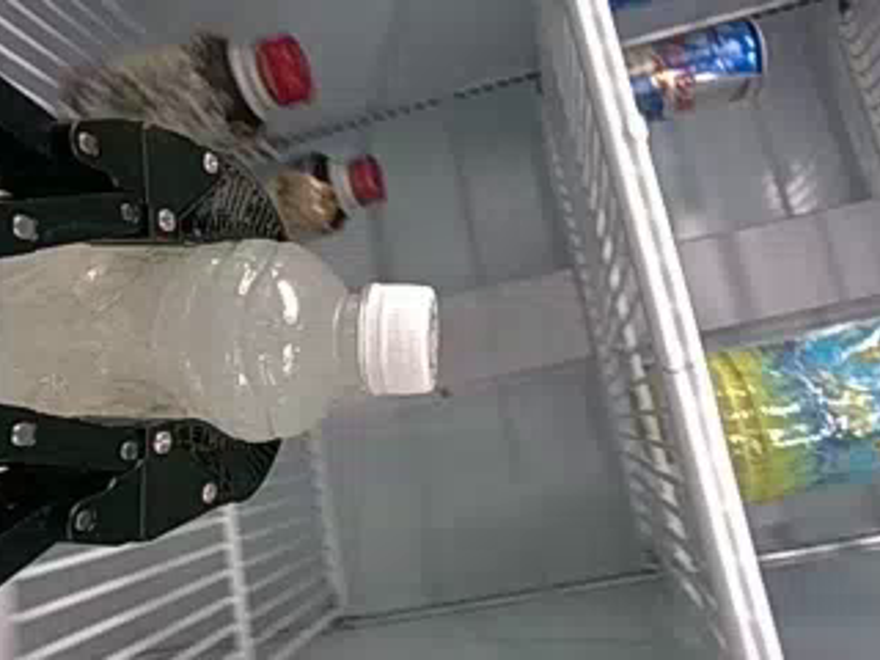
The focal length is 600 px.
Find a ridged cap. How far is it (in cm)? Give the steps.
Pixel: (400, 339)
Edge pixels: (397, 284), (397, 394)
Size in pixels = 394 - 284 = 110 px
Physical size ≈ 2.9 cm
Depth = focal length × physical size / size in pixels = 600 × 2.9 / 110 = 15.8 cm
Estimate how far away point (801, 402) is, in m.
0.23
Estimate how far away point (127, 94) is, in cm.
31.3
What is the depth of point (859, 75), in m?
0.53
